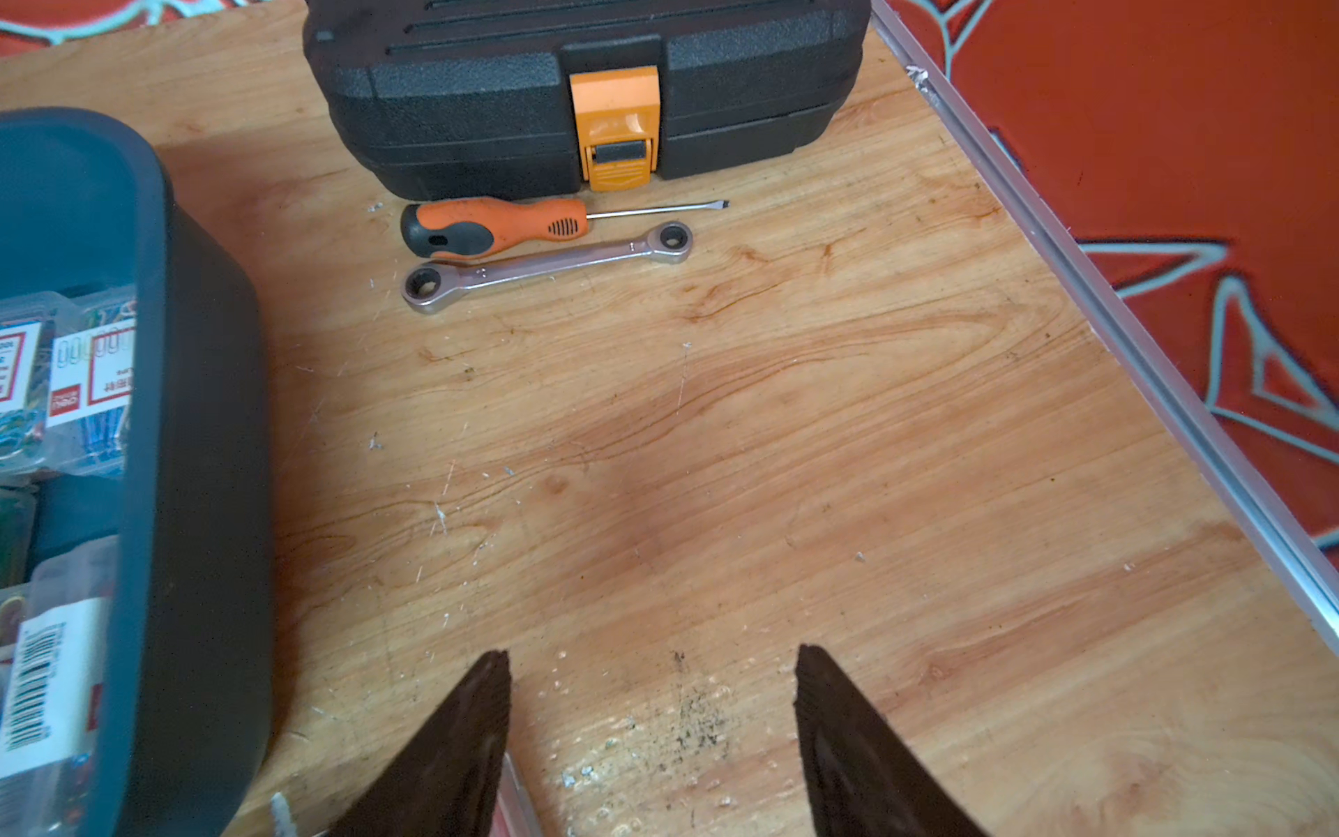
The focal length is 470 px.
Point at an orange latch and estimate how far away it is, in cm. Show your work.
Location: (616, 97)
Opposite edges: (577, 134), (658, 125)
Apparent size = √((658 − 577)² + (134 − 125)²) = 81 px
Real size ≈ 3.6 cm
Depth = focal length × real size / apparent size = 470 × 3.6 / 81 = 20.9 cm
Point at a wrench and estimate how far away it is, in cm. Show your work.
Location: (434, 283)
Opposite edges: (402, 293), (691, 234)
Apparent size = √((691 − 402)² + (293 − 234)²) = 295 px
Real size ≈ 14.0 cm
Depth = focal length × real size / apparent size = 470 × 14.0 / 295 = 22.3 cm
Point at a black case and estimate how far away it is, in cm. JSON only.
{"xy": [439, 77], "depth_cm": 18.4}
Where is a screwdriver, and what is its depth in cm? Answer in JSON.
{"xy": [471, 228], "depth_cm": 21.3}
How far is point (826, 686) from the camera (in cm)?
8.9
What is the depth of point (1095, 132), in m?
0.281
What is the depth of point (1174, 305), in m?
0.270
